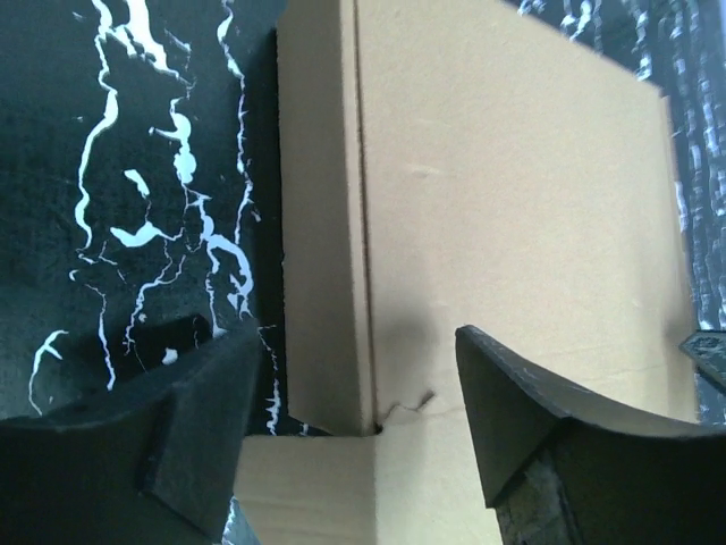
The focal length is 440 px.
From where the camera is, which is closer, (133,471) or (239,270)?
(133,471)

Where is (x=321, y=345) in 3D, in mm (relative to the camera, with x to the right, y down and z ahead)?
(-16, 25, 162)

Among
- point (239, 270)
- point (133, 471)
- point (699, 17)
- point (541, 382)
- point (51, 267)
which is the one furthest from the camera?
point (699, 17)

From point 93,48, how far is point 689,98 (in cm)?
57.8

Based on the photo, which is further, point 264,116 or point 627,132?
point 627,132

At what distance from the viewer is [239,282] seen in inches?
7.29

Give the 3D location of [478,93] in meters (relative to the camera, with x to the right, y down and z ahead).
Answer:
(0.048, -0.078, 0.187)

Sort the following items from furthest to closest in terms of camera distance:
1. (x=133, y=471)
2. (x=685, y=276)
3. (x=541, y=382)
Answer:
1. (x=685, y=276)
2. (x=541, y=382)
3. (x=133, y=471)

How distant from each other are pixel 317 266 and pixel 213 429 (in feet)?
0.24

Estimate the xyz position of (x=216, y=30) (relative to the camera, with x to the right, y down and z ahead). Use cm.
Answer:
(-6.4, -10.7, 19.0)

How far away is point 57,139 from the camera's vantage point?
154 millimetres

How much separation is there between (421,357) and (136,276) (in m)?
0.11

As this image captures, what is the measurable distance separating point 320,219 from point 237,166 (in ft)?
0.18

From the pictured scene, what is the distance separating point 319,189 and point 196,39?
0.09 meters

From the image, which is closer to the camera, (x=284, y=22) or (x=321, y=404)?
(x=321, y=404)

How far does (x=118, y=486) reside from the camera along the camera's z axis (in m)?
0.07

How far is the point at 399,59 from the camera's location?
0.536 feet

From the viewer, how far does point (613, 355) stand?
0.748 ft

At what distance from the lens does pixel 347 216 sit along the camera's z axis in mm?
146

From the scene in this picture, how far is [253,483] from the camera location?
161mm

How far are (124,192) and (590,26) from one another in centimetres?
40.1

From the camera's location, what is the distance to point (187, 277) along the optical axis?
0.17 m

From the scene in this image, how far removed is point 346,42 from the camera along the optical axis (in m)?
0.15
